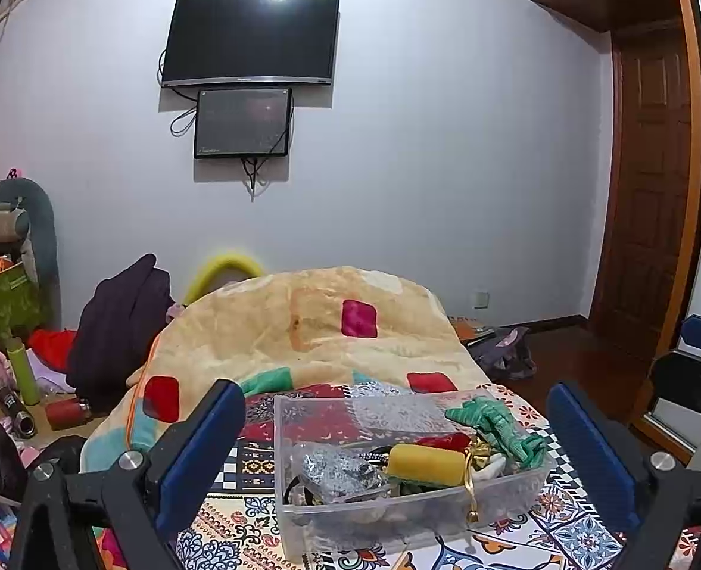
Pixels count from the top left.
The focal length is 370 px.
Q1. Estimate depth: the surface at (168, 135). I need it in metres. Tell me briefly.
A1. Relative to the camera, the surface at (168, 135) sits at a depth of 1.343 m.

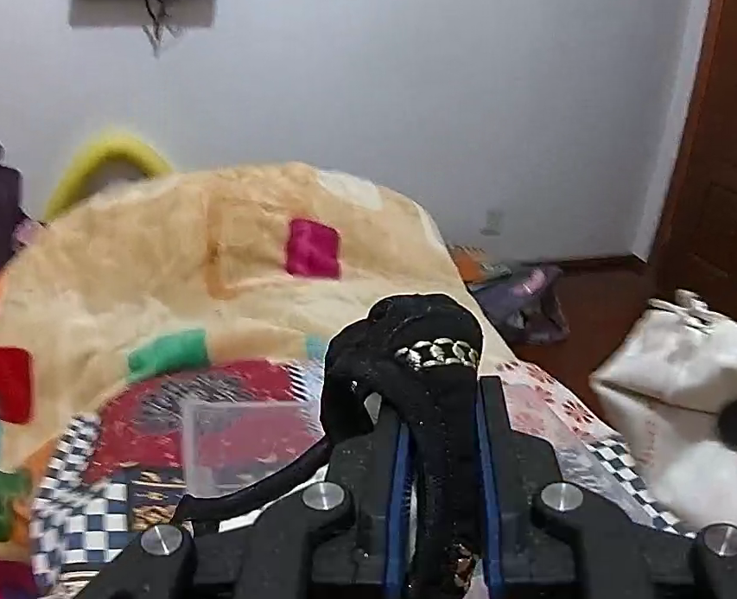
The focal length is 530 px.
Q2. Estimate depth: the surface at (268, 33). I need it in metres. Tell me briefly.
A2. Relative to the camera, the surface at (268, 33) sits at a depth of 1.342 m.

